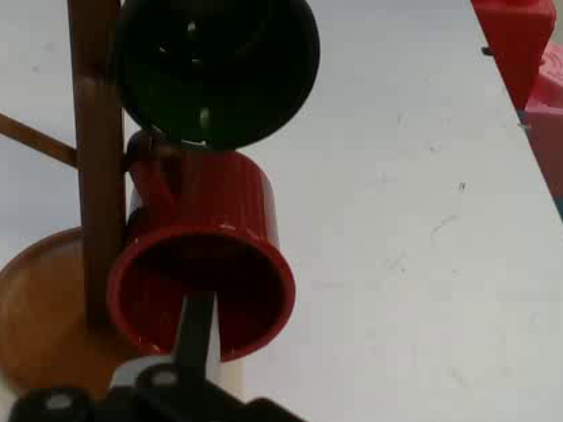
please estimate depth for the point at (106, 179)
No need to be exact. 41 centimetres.
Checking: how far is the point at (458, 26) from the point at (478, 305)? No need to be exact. 39 centimetres.
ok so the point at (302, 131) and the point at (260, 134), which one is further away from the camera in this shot The point at (302, 131).
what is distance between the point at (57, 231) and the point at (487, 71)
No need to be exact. 45 centimetres.
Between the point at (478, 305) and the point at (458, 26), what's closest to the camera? The point at (478, 305).
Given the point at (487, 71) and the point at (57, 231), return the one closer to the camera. The point at (57, 231).
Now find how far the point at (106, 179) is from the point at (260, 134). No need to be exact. 9 centimetres.
